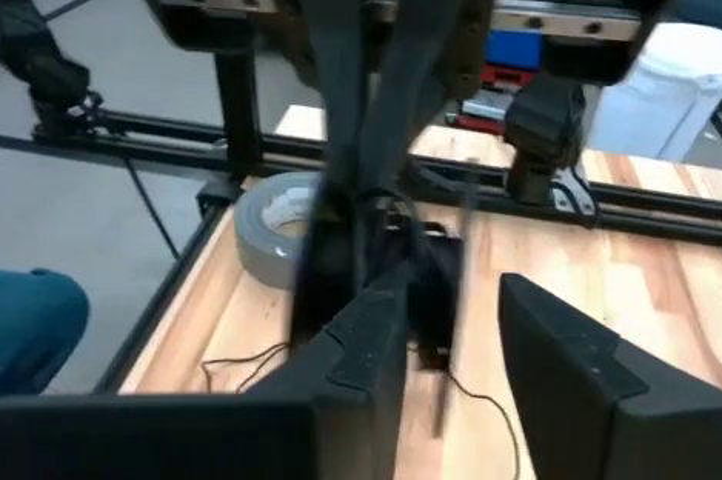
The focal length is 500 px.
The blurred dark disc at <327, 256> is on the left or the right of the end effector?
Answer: left
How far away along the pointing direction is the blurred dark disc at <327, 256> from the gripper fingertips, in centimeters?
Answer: 2.8cm
